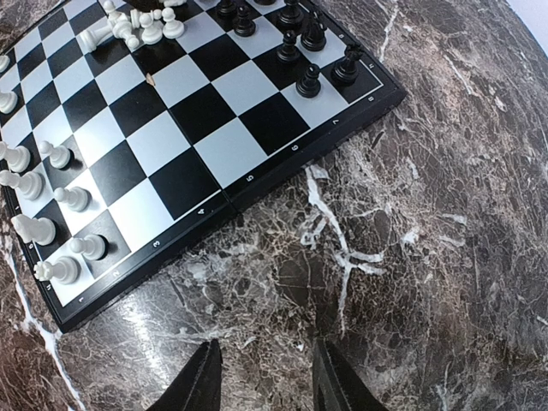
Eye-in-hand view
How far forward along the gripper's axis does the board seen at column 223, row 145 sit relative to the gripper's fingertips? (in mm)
104
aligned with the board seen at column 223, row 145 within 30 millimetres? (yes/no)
No
